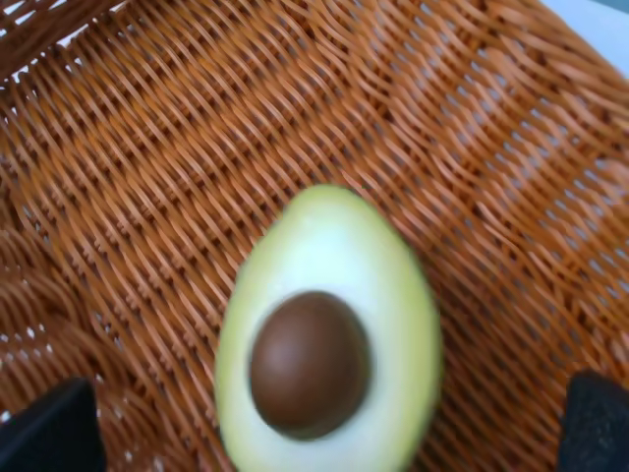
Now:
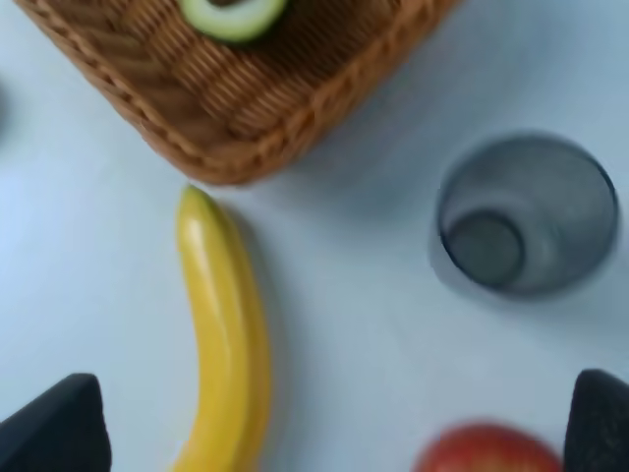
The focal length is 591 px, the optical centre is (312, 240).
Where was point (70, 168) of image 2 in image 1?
out of view
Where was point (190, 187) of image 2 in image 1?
out of view
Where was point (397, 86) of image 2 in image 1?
out of view
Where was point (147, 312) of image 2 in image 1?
out of view
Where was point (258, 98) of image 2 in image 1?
out of view
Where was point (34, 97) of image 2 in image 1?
out of view
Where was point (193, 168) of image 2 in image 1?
out of view
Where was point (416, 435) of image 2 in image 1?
out of view
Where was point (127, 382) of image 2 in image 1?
out of view
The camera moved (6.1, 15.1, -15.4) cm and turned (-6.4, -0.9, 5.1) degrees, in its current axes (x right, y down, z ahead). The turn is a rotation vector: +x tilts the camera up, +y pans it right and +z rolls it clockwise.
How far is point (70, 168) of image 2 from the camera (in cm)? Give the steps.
Match in image 1: out of view, so can't triangulate
Depth by eye ≈ 36.0 cm
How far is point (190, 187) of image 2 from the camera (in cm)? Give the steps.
Match in image 1: out of view, so can't triangulate
Depth by eye ≈ 33.1 cm
